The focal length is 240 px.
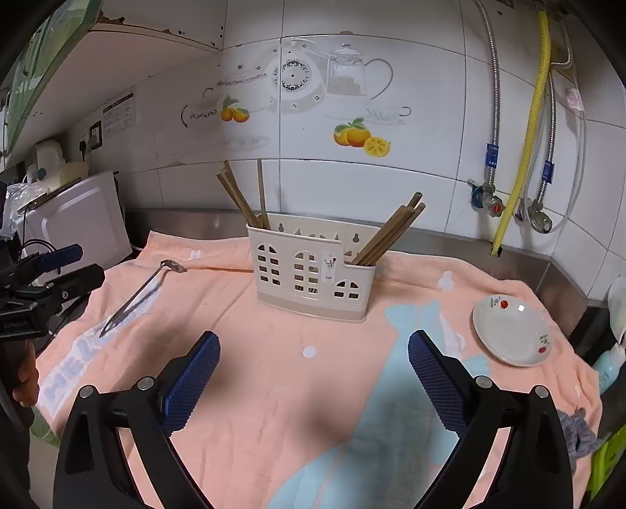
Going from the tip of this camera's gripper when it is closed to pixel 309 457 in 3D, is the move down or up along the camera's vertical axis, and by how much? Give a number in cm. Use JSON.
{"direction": "down", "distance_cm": 16.6}

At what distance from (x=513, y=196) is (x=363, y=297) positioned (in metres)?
0.351

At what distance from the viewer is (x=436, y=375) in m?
0.081

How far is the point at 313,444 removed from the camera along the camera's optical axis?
8.27 inches

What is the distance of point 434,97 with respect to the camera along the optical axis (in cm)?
29.3

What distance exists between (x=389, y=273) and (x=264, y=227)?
24.6cm

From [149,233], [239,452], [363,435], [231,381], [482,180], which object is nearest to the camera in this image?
[239,452]

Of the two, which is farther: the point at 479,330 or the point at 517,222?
the point at 517,222

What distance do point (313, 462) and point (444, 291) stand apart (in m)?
0.389

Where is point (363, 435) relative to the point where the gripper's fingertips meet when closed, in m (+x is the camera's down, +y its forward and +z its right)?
(0.155, 0.090, 0.057)

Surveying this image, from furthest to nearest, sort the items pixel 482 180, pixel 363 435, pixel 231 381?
pixel 482 180 > pixel 231 381 > pixel 363 435

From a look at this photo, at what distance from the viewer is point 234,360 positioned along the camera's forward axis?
0.305 m

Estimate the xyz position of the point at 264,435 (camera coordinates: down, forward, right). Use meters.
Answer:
(0.188, 0.216, -0.053)

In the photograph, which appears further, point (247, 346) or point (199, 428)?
point (247, 346)

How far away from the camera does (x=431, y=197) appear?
38.9cm

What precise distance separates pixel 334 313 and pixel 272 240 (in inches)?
5.83

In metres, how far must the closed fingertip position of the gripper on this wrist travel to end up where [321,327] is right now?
0.246

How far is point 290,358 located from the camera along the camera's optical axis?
31.4 centimetres

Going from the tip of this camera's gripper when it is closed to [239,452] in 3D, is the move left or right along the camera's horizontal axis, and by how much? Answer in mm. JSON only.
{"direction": "left", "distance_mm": 80}

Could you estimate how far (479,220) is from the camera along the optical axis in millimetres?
384

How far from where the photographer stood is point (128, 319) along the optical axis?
0.344 m

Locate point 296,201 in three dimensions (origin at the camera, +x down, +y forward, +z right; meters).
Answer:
(-0.125, 0.452, -0.031)

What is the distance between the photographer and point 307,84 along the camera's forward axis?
329 millimetres

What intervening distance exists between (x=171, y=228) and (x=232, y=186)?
1.055ft

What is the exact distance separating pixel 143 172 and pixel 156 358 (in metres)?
0.475

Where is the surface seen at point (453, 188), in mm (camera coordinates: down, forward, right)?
(-141, 370, 257)

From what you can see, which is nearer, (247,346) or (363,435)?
(363,435)
